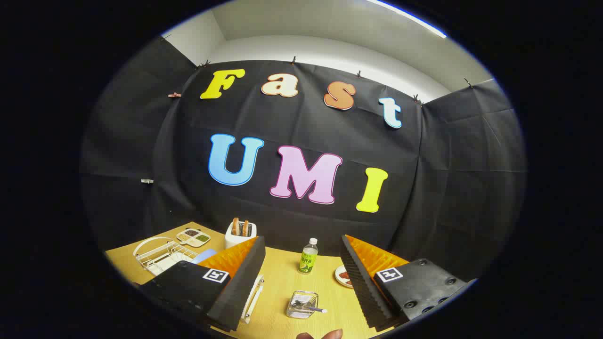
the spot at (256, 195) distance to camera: 80 centimetres
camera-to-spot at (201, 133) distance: 77 centimetres
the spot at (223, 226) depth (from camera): 79 centimetres
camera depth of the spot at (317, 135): 83 centimetres
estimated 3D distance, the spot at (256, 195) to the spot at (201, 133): 57 centimetres
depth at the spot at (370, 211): 85 centimetres
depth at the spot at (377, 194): 85 centimetres
